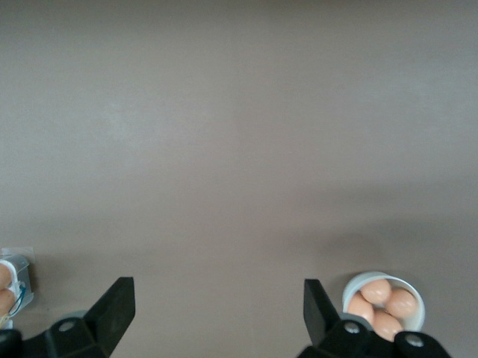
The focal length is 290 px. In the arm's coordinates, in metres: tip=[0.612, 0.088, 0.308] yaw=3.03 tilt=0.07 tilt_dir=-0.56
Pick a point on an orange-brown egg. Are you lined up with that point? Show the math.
Orange-brown egg: at (359, 307)
Spot straight below the gripper: (244, 200)
Gap right in the picture ≈ 0.176 m
Gap up in the picture ≈ -0.160 m
Picture right, in the arm's axes = (cos(yaw), sin(yaw)) = (cos(3.03), sin(3.03)) = (-0.994, 0.111)
Picture up, in the arm's axes = (-sin(yaw), cos(yaw)) = (-0.111, -0.994)
Move = gap right * picture right + gap up * picture up = 0.176 * (-0.994, 0.111) + (-0.160) * (-0.111, -0.994) = (-0.157, 0.179) m
Target = tip + move = (0.612, 0.088) + (-0.157, 0.179) = (0.455, 0.267) m
Length of the move = sqrt((-0.157)^2 + 0.179^2) = 0.238 m
Lined up (within 0.02 m)? 0.238 >= 0.02, so no
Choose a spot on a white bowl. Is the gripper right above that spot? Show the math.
White bowl: at (414, 322)
Spot straight below the gripper: (244, 200)
Gap right in the picture ≈ 0.262 m
Gap up in the picture ≈ -0.187 m
Picture right, in the arm's axes = (cos(yaw), sin(yaw)) = (cos(3.03), sin(3.03)) = (-0.994, 0.111)
Picture up, in the arm's axes = (-sin(yaw), cos(yaw)) = (-0.111, -0.994)
Move = gap right * picture right + gap up * picture up = 0.262 * (-0.994, 0.111) + (-0.187) * (-0.111, -0.994) = (-0.240, 0.215) m
Target = tip + move = (0.612, 0.088) + (-0.240, 0.215) = (0.372, 0.303) m
Length of the move = sqrt((-0.240)^2 + 0.215^2) = 0.322 m
Lined up (within 0.02 m)? 0.322 >= 0.02, so no
